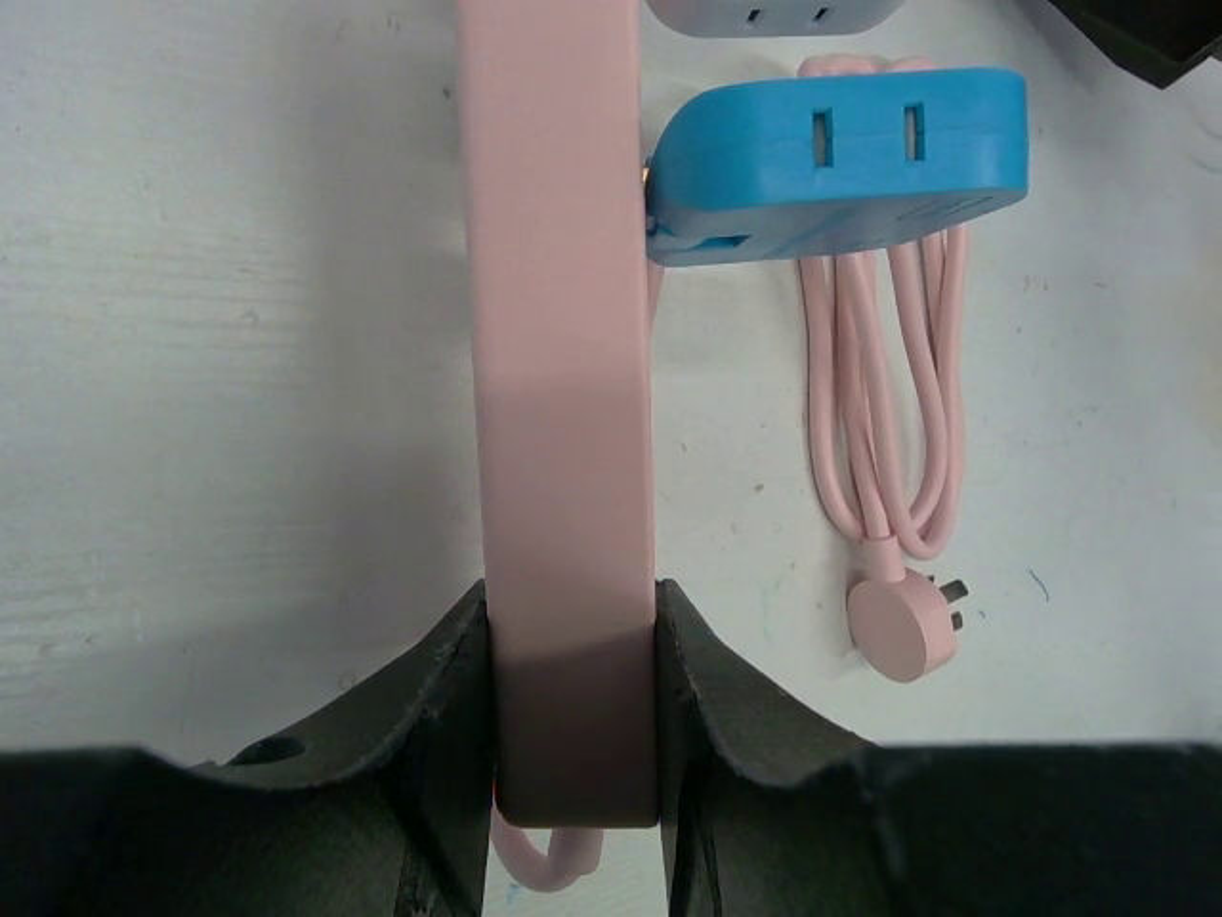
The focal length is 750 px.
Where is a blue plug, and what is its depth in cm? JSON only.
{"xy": [770, 170], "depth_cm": 9.7}
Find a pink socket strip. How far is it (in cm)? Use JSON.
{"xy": [548, 86], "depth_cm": 10.5}
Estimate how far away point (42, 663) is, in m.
0.144
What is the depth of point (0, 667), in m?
0.140
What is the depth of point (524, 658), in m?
0.114
